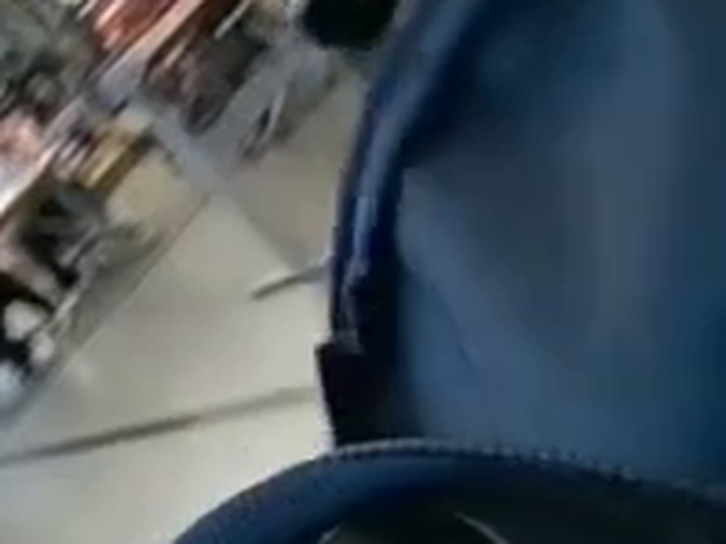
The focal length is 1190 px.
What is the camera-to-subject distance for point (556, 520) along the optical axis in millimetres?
112

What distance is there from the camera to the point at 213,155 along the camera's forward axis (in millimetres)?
3912

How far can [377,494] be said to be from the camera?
0.108 m

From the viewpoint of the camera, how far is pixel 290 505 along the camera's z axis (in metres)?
0.108
